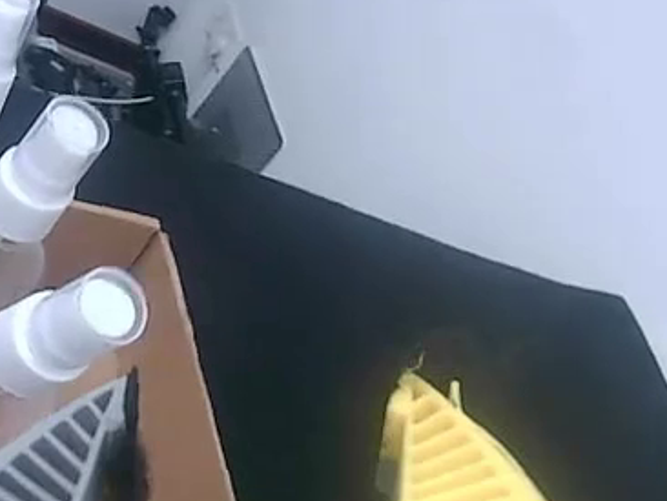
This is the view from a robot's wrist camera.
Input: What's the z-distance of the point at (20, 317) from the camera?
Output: 193 millimeters from the camera.
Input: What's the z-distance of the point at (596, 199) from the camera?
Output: 852 millimeters from the camera.
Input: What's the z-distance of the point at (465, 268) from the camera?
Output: 686 millimeters from the camera.
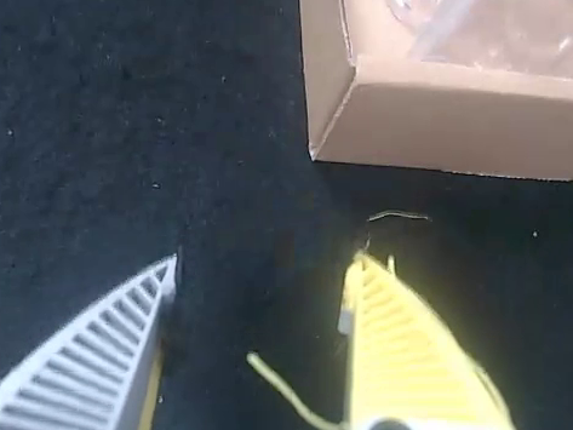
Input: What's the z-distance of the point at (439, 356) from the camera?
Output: 99 millimeters from the camera.
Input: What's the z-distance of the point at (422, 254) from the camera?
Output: 198 millimeters from the camera.
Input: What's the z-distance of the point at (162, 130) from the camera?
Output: 195 millimeters from the camera.
